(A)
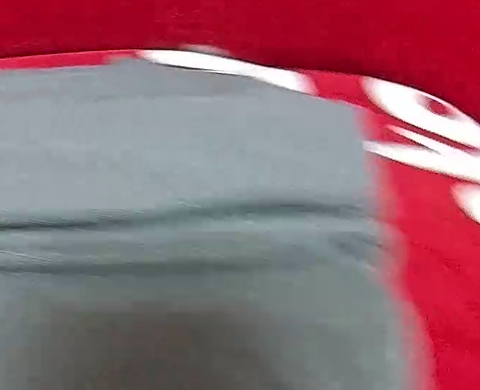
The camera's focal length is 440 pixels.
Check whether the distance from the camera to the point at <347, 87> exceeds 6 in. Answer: yes
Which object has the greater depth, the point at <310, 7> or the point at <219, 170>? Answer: The point at <310, 7> is the more distant one.
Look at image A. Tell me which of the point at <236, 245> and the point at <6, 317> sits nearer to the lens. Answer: Going with the point at <6, 317>.
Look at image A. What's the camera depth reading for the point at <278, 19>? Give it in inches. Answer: That's 13.0 in.
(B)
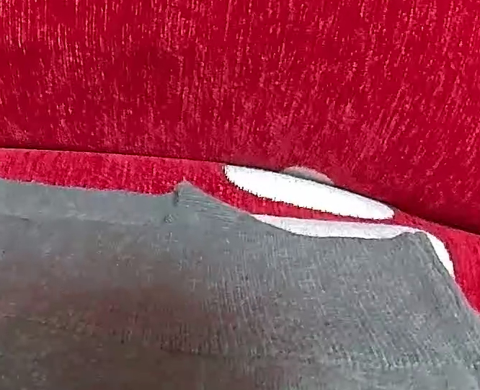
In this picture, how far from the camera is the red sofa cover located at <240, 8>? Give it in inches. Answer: Looks like 7.0 in.
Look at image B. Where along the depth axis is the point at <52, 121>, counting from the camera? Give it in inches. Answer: Its depth is about 8.5 in.
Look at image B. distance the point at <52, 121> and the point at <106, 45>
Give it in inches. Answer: It comes to 2.1 in.
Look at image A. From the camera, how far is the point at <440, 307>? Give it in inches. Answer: Depth: 6.4 in.
